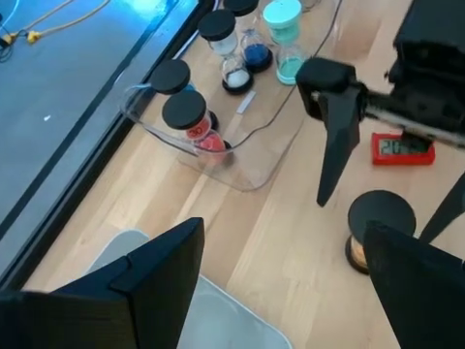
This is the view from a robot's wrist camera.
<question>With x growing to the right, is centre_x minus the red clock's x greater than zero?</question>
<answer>no</answer>
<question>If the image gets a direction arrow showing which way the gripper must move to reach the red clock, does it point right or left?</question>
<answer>right</answer>
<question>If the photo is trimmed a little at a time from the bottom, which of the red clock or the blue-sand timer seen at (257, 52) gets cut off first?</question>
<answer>the red clock</answer>
